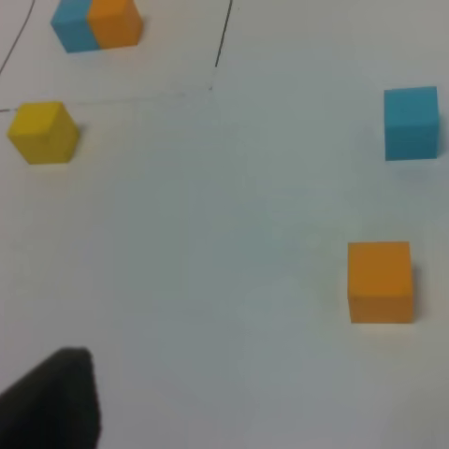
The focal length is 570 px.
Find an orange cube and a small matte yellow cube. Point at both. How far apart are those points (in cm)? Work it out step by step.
Orange cube: at (115, 21), depth: about 57.9 cm
Small matte yellow cube: at (44, 133), depth: about 48.3 cm
Gap across the image: about 13.3 cm
Depth gap = 57.9 - 48.3 = 9.6 cm
Total distance = sqrt(gap across the image^2 + depth gap^2) = sqrt(13.3^2 + 9.6^2) = 16.4 cm
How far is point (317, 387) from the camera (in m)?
0.354
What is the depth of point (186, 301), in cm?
40.4
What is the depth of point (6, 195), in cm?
49.2
